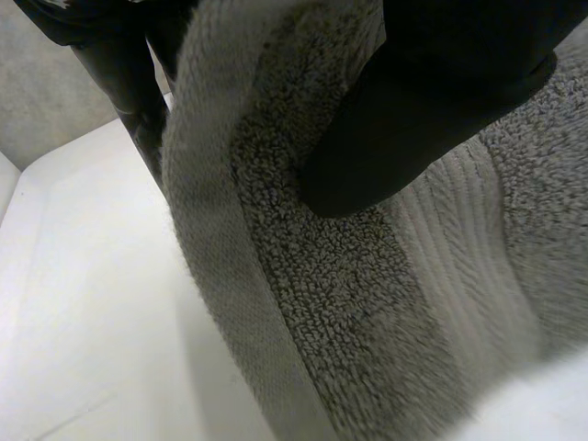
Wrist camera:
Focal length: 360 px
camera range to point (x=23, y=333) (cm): 31
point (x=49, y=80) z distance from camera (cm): 57
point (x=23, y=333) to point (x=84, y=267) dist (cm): 7
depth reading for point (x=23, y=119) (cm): 58
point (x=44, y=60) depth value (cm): 56
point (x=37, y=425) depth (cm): 24
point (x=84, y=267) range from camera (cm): 35
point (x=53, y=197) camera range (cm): 48
